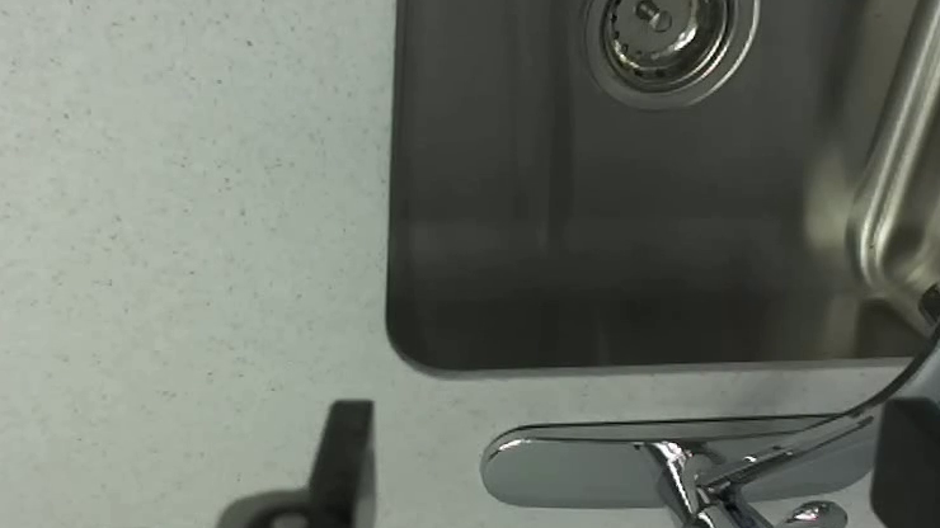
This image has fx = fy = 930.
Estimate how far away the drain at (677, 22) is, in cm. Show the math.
Real span ≈ 11.1 cm
Edges: (588, 22), (756, 22)
Span in the image = 756 - 588 = 168 px
Depth = focal length * real span / span in the image = 930 * 11.1 / 168 = 61.4 cm
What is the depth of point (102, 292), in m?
0.479
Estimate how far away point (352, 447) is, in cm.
13.7
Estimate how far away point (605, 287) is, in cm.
67.3
